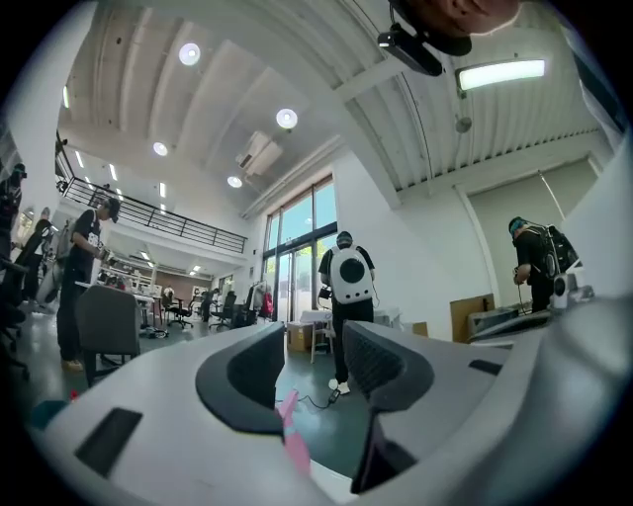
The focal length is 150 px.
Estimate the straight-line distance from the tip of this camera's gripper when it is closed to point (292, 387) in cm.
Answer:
167.9

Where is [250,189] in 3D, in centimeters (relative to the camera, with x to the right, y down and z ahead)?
(-298.7, -281.5, 631.2)

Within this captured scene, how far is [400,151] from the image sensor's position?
164.5 centimetres

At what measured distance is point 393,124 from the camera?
1.282 meters

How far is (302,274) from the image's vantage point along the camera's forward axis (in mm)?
4032

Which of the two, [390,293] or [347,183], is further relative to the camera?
[347,183]

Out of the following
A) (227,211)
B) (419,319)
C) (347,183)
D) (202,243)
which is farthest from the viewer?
(227,211)

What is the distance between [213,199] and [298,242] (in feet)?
13.585

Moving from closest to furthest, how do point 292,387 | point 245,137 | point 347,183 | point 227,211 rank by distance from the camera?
point 292,387 → point 347,183 → point 245,137 → point 227,211

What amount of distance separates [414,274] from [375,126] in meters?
2.061

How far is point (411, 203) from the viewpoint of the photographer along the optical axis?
2.229 meters

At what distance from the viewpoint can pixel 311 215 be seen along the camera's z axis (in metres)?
4.370

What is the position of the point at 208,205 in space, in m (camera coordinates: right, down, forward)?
(-4.202, -1.763, 4.991)

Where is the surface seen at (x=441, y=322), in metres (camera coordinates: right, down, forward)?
(1.727, 1.000, 1.552)

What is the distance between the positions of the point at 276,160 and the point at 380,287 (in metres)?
5.226

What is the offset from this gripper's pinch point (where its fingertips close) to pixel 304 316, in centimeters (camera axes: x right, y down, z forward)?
(-18.1, 99.5, 209.4)

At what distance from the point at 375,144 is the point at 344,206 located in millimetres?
1684

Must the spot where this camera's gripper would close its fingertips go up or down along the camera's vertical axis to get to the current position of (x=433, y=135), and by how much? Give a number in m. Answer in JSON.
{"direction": "up", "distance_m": 1.485}

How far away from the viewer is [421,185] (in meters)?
2.142

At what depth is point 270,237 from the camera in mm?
5603

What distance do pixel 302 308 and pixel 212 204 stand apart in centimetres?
525.3

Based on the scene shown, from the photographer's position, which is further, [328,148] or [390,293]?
[328,148]

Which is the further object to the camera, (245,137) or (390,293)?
(245,137)

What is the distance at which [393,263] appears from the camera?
226.4 centimetres

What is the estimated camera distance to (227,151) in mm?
4292

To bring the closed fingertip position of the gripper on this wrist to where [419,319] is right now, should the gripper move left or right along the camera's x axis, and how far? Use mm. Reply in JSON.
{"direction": "right", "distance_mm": 1494}

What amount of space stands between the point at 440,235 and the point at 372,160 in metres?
1.485
